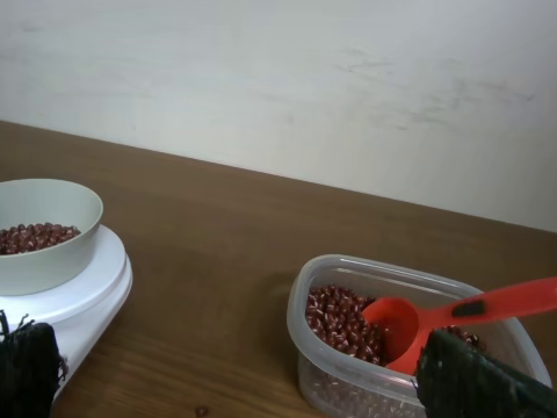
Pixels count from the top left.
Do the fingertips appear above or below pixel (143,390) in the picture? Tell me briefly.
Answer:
In the picture, the fingertips are above pixel (143,390).
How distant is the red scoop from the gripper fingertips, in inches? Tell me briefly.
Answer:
That's about 7.1in.
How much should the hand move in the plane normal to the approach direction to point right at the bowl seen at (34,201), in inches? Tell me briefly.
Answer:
Move the gripper 7.7in left and 2.7in down.
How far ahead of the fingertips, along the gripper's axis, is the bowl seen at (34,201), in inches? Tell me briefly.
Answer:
About 9.7in along the axis.
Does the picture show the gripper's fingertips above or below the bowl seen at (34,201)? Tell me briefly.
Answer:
The gripper's fingertips appear below the bowl seen at (34,201) in the picture.
